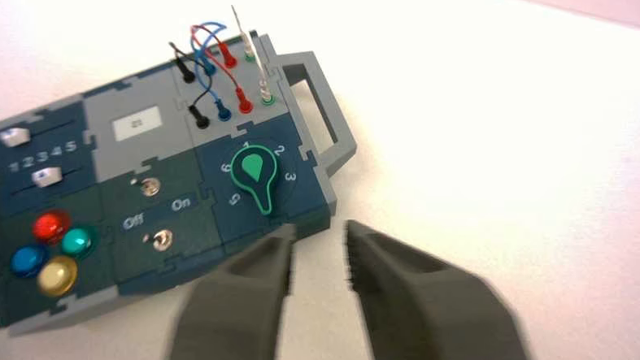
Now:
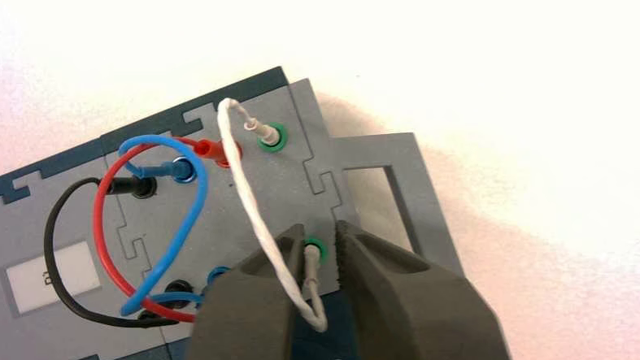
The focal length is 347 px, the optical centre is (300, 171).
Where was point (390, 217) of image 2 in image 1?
[319, 126]
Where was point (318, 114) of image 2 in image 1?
[272, 48]
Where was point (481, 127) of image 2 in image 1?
[366, 80]
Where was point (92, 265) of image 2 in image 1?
[159, 116]
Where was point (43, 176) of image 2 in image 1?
[139, 78]
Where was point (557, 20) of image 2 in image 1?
[400, 31]
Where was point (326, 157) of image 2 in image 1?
[275, 62]
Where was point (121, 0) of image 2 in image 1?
[172, 29]
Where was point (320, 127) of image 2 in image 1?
[272, 50]
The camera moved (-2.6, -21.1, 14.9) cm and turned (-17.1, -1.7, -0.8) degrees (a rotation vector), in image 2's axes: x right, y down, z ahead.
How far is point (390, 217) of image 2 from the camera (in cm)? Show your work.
Same point in image 1: (319, 126)
Lens distortion: small
With the camera's turn undone = (319, 126) rotated by (17.1, 1.7, 0.8) degrees = (333, 13)
Disparity in y = 13 - 217 = -204 px
Pixels from centre = 13 - 171 = -158 px
Depth = (focal length · move down - pixels from centre · move ahead) / disparity = (347 · (-21.1) - (-158) · 14.9) / (-204) = (-7321.7 - (-2354.2)) / (-204) = -4967.5 / (-204) = 24.4 cm
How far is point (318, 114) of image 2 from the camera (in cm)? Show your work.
Same point in image 1: (272, 48)
Lens distortion: small
With the camera's turn undone = (272, 48) rotated by (17.1, 1.7, 0.8) degrees = (281, -87)
Disparity in y = -87 - 114 = -201 px
Pixels from centre = -87 - 171 = -258 px
Depth = (focal length · move down - pixels from centre · move ahead) / disparity = (347 · (-21.1) - (-258) · 14.9) / (-201) = (-7321.7 - (-3844.2)) / (-201) = -3477.5 / (-201) = 17.3 cm
